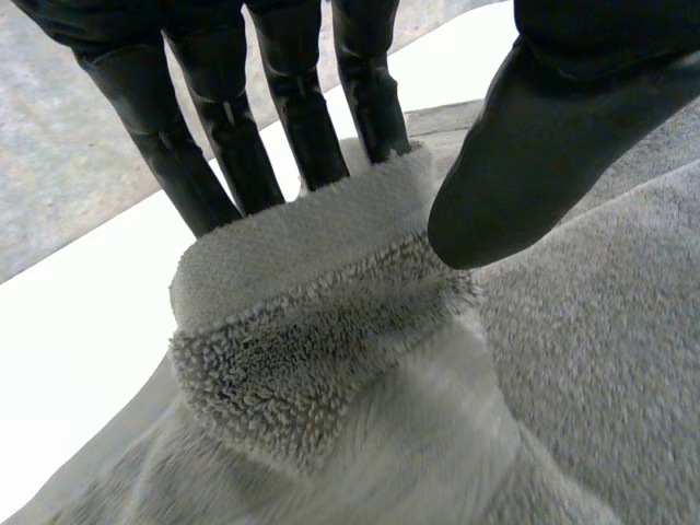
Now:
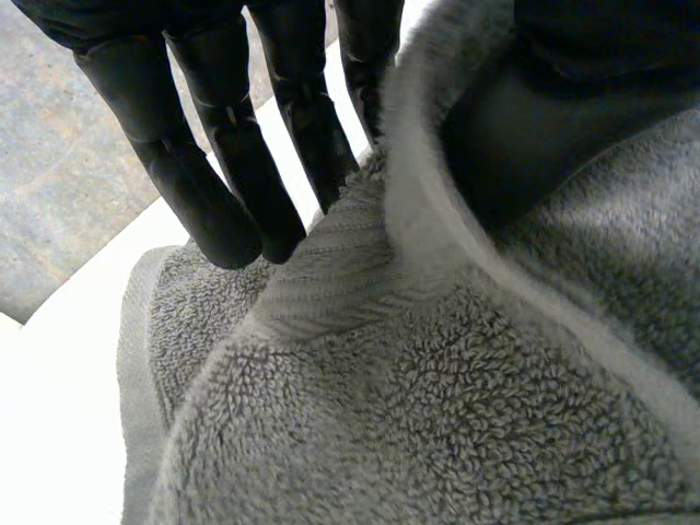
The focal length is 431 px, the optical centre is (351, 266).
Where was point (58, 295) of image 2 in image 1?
out of view
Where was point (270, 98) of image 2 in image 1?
[138, 203]
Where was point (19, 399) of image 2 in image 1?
out of view
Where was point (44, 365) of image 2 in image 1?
out of view
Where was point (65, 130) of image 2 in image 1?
out of view
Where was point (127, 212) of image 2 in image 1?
out of view
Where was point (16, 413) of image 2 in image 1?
out of view
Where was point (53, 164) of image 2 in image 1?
out of view
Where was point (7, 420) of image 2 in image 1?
out of view
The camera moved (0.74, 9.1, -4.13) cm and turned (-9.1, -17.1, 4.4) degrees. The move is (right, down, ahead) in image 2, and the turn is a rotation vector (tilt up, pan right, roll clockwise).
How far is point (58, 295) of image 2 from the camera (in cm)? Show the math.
In image 1: out of view, so can't triangulate
Depth: about 59.9 cm
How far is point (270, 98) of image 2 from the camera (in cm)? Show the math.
In image 1: (138, 203)
Lens distortion: small
With the camera's turn undone = (138, 203) rotated by (9.1, 17.1, -4.4) degrees = (271, 151)
Disparity in y = 151 - 98 = 53 px
Pixels from centre = 151 - 266 = -115 px
Depth = (focal length * move down - pixels from centre * move ahead) / disparity = (431 * 9.1 - (-115) * (-4.13)) / 53 = (3922.1 - 474.95) / 53 = 3447.15 / 53 = 65.0 cm
